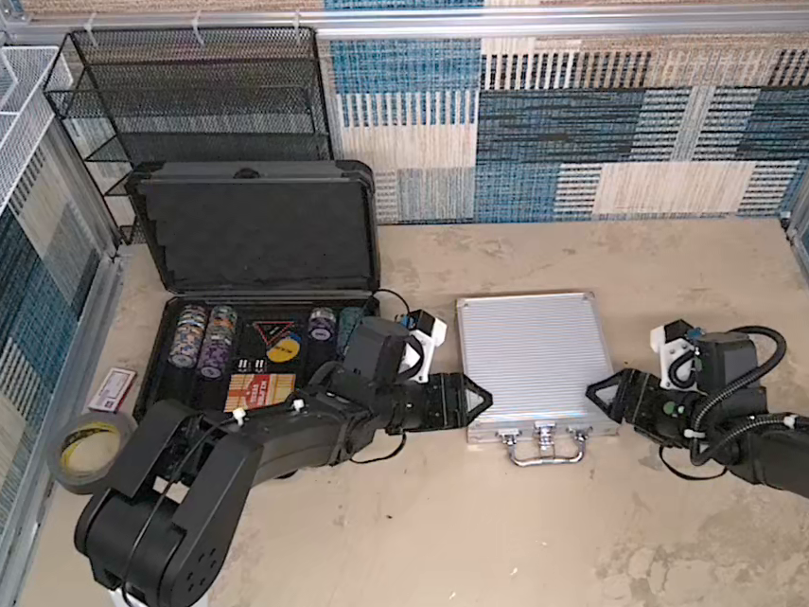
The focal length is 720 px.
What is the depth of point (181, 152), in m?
1.13
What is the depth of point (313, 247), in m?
1.03
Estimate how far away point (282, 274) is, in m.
1.06
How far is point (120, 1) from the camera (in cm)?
93.9
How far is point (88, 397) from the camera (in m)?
1.04
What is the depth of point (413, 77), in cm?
105.3
